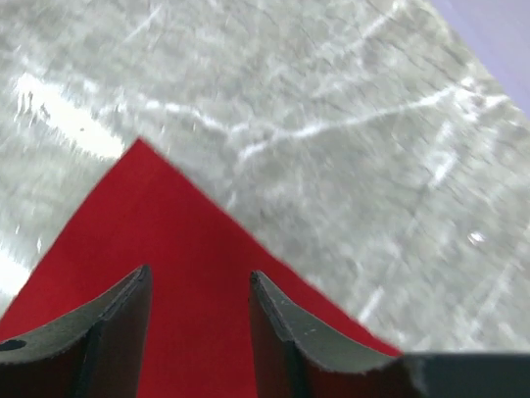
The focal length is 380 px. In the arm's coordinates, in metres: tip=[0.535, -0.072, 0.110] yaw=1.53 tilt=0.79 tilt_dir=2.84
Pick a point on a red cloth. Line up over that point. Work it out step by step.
Red cloth: at (143, 215)
Spot straight below the gripper: (168, 243)
Offset right in the picture ≈ -0.016 m
Offset up in the picture ≈ 0.017 m
Picture right, in the arm's axes = (cos(yaw), sin(yaw)) = (cos(1.53), sin(1.53)) = (0.041, 0.999)
Picture up, in the arm's axes = (-sin(yaw), cos(yaw)) = (-0.999, 0.041)
Move = offset right × picture right + offset up × picture up = -0.016 × (0.041, 0.999) + 0.017 × (-0.999, 0.041) = (-0.018, -0.015) m
Goal = tip + move = (0.535, -0.072) + (-0.018, -0.015) = (0.517, -0.087) m
Length of the move = √((-0.018)² + (-0.015)²) = 0.023 m
Lined up already (within 0.02 m)? 0.023 ≥ 0.02, so no
